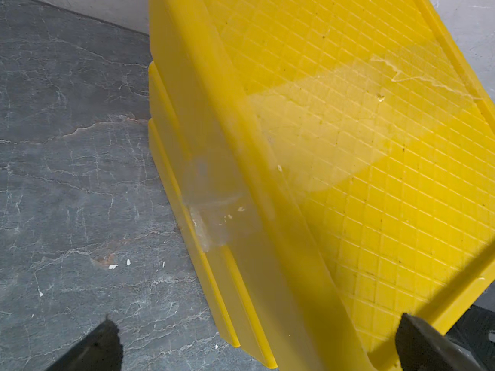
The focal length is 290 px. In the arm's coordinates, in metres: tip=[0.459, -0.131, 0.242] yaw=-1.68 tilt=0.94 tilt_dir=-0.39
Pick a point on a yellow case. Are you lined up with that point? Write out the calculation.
Yellow case: at (358, 195)
Spot straight below the gripper: (182, 323)
Gap right in the picture ≈ 0.046 m
Gap up in the picture ≈ 0.053 m
Picture right, in the arm's axes = (cos(yaw), sin(yaw)) = (cos(-1.68), sin(-1.68)) = (-0.109, -0.994)
Picture up, in the arm's axes = (-sin(yaw), cos(yaw)) = (0.994, -0.109)
Move = gap right × picture right + gap up × picture up = 0.046 × (-0.109, -0.994) + 0.053 × (0.994, -0.109) = (0.048, -0.052) m
New position = tip + move = (0.459, -0.131) + (0.048, -0.052) = (0.507, -0.183) m
Distance to move = √(0.048² + (-0.052)²) = 0.071 m
Lined up (within 0.02 m)? 0.071 ≥ 0.02, so no
